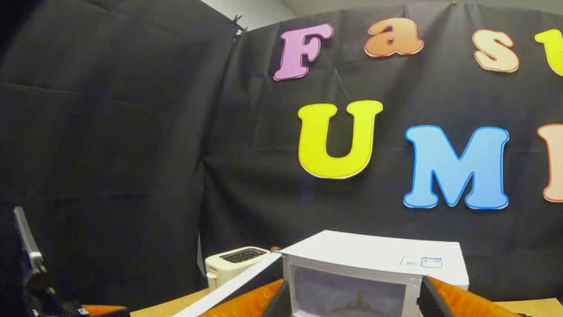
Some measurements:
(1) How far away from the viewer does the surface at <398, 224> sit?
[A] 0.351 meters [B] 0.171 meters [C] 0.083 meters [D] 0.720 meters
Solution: D
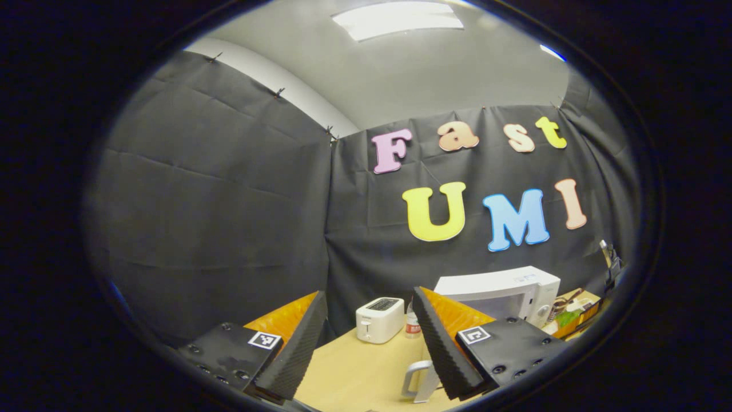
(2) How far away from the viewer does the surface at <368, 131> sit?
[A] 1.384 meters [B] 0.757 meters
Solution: A
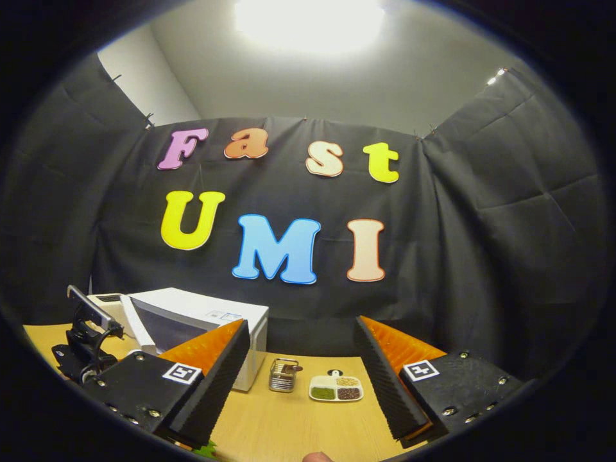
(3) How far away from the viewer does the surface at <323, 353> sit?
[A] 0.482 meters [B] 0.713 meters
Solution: B
